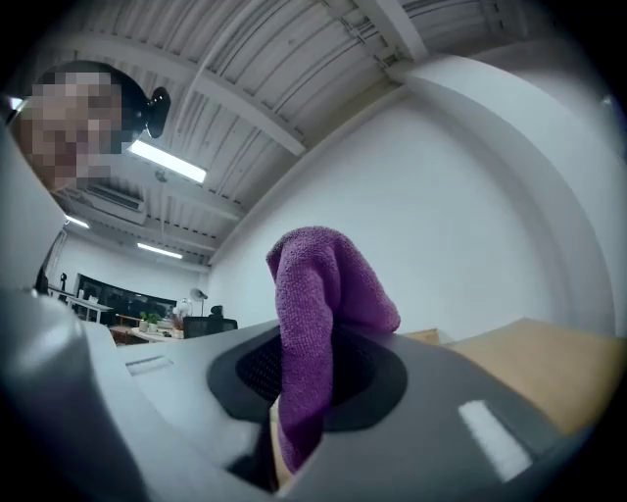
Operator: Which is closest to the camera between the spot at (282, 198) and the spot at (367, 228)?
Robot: The spot at (367, 228)
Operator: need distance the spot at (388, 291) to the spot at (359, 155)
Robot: 40.9in
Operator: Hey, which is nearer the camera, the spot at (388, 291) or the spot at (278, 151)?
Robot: The spot at (388, 291)
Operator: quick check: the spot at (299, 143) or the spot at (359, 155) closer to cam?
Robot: The spot at (359, 155)
